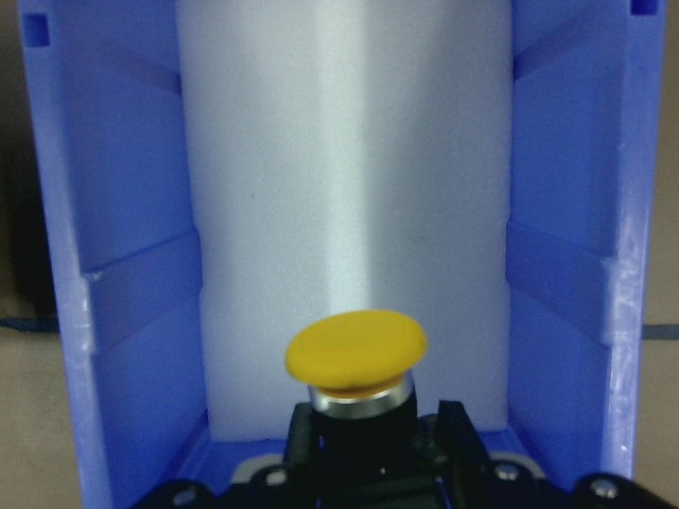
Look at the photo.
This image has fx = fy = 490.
When you look at this picture and think about how far things are from the camera, which would you say is nearer, the surface at (613, 343) or the surface at (505, 473)? Answer: Pretty sure it's the surface at (505, 473).
When you look at this picture and think about how far things are from the camera, which would you say is nearer, the surface at (18, 458) or the surface at (555, 243)? Answer: Pretty sure it's the surface at (555, 243).
When you look at this picture and think about how far things are from the camera, which would you say is nearer, the surface at (292, 446) or the surface at (275, 66)? Answer: Pretty sure it's the surface at (292, 446).
